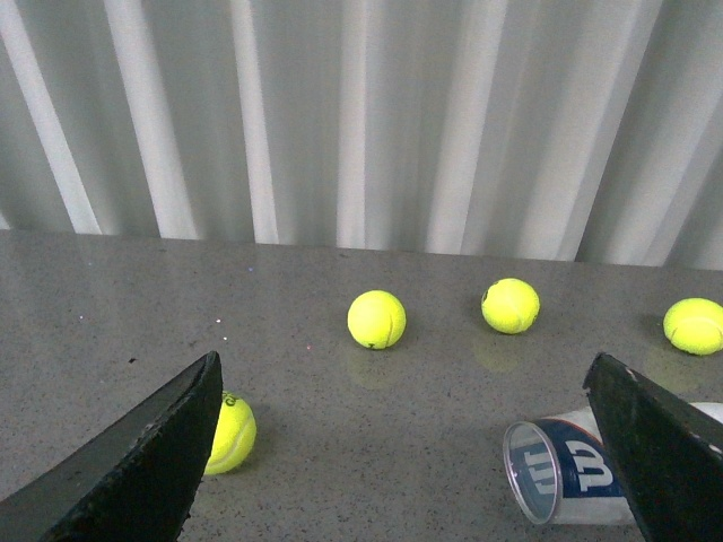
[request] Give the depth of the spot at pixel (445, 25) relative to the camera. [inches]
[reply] Maybe 23.0 inches.
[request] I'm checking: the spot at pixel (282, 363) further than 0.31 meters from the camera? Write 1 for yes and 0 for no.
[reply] 1
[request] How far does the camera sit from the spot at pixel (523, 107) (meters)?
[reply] Its depth is about 0.640 meters.
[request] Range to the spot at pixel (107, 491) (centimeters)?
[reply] I'd estimate 6.2 centimeters.
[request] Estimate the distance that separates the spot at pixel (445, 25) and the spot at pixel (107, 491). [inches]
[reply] Somewhere around 25.6 inches.
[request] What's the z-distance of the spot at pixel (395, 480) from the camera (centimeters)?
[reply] I'd say 38.9 centimeters.
